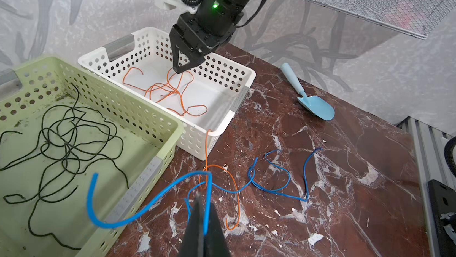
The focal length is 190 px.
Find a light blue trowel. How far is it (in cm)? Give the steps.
Position in the image: (316, 108)
Opposite edges: (282, 72), (331, 119)
Apparent span = √((331 - 282)² + (119 - 72)²) = 68 px
True span ≈ 18.2 cm
Distance from the camera = focal length · true span / apparent span = 190 · 18.2 / 68 = 50.9 cm
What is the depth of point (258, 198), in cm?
30.1
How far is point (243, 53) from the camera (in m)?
0.636
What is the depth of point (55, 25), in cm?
39.9
